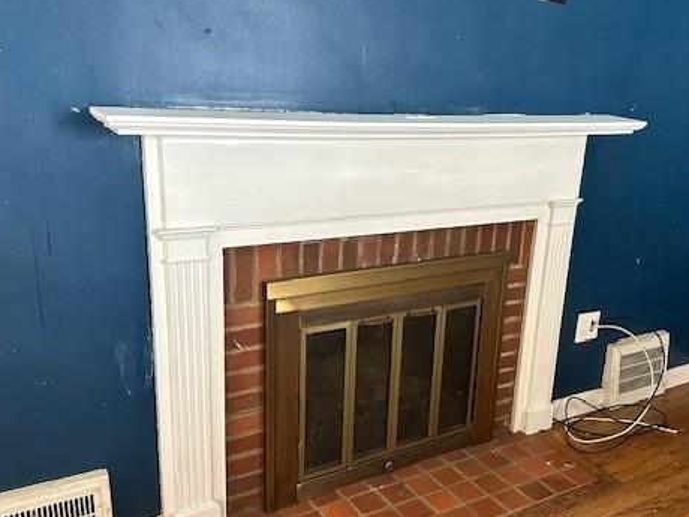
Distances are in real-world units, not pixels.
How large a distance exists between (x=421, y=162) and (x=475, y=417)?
969 millimetres

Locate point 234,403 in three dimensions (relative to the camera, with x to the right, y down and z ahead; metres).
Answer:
(-0.31, 0.41, 2.01)

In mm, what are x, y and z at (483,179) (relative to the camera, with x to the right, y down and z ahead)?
(420, -240, 2146)

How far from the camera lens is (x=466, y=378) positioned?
7.95 ft

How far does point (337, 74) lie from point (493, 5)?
21.1 inches

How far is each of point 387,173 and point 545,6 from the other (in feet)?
2.40

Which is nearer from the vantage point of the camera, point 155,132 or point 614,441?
point 155,132

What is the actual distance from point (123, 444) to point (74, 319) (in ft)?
1.22

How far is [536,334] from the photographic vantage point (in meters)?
2.47

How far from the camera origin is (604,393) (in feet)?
9.12

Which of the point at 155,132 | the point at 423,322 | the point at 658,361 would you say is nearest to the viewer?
the point at 155,132

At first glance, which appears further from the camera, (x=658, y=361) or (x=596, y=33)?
(x=658, y=361)

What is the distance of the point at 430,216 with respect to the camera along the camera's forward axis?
82.8 inches

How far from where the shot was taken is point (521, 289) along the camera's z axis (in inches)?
96.0

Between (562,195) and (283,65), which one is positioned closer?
(283,65)

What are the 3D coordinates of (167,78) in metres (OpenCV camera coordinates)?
(-0.40, -0.41, 1.68)

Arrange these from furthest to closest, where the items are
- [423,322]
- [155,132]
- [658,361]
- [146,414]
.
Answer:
[658,361] > [423,322] > [146,414] > [155,132]

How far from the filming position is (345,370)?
7.05 ft

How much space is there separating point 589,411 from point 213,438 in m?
1.54

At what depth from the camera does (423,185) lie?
80.7 inches

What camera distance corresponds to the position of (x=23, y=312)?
5.49 feet

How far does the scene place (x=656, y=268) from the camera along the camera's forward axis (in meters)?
2.76

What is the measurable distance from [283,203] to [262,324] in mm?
355
